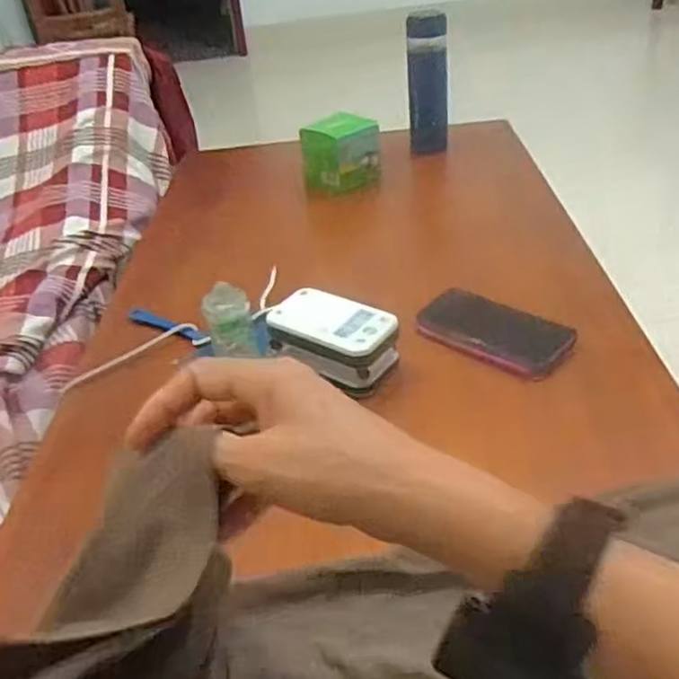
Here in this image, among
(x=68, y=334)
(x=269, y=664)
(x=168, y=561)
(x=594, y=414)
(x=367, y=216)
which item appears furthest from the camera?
(x=367, y=216)

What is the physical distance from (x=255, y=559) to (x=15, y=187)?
1009mm

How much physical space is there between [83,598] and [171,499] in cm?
5.9

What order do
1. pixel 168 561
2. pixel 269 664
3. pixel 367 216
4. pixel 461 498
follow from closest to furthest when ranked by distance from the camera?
pixel 461 498 < pixel 168 561 < pixel 269 664 < pixel 367 216

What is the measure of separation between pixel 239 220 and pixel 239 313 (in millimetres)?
381

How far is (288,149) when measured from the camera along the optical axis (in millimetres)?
1345

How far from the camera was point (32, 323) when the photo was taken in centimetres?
96.2

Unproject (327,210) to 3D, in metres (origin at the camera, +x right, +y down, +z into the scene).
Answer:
(-0.019, -0.204, 1.119)

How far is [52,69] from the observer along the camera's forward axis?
4.349 ft

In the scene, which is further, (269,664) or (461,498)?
(269,664)

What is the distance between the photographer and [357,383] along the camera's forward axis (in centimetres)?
69.8

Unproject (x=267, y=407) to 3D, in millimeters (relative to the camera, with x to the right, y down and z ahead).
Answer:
(-31, 29, 306)

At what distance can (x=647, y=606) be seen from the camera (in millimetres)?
242

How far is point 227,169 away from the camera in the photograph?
1204 millimetres

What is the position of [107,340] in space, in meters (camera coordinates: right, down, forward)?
(-0.273, 0.002, 0.832)

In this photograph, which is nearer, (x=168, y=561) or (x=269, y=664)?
(x=168, y=561)

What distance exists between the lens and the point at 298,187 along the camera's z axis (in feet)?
3.977

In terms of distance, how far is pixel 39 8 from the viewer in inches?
92.33

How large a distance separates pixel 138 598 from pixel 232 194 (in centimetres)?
89.1

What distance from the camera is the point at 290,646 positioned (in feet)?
1.560

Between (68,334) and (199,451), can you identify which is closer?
(199,451)

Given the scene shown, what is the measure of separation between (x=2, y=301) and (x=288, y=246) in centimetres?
41.1

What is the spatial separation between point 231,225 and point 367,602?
64.6 centimetres
